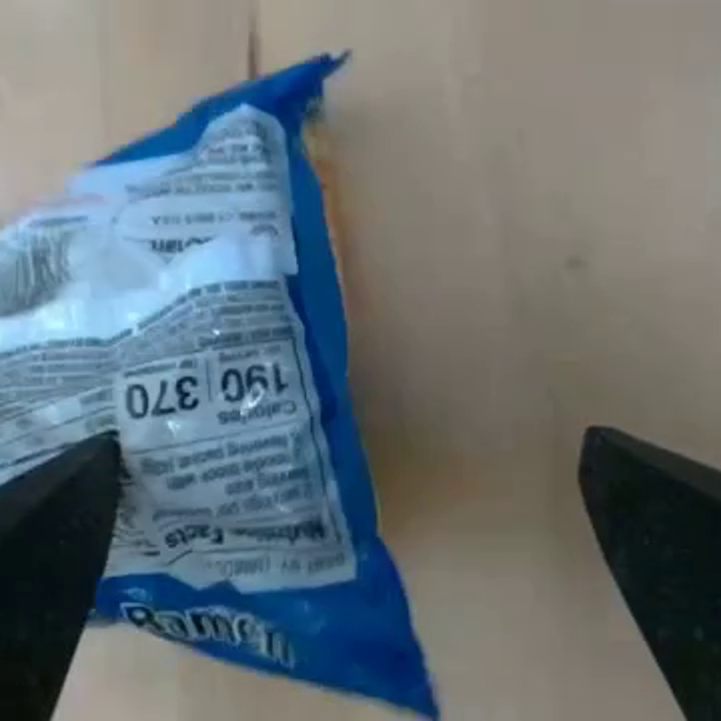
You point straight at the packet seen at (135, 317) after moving 3.6 centimeters to the left and 2.4 centimeters up.
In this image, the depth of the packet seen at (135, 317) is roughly 10.8 centimeters.
